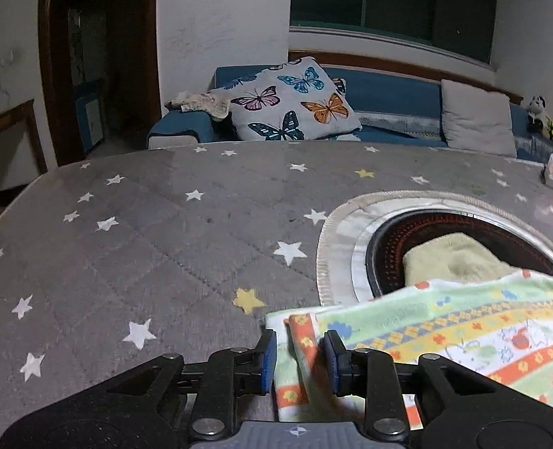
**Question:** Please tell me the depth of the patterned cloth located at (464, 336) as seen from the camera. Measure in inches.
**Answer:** About 5.9 in.

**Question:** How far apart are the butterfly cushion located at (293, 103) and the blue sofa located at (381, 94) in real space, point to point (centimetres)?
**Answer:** About 66.7 cm.

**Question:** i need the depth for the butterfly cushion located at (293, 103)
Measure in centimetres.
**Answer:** About 140.3 cm.

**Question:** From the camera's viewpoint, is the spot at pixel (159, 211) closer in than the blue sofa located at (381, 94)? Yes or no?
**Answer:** Yes.

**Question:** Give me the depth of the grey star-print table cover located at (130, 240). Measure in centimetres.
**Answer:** About 26.8 cm.

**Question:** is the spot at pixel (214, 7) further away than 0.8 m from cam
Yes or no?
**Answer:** Yes.

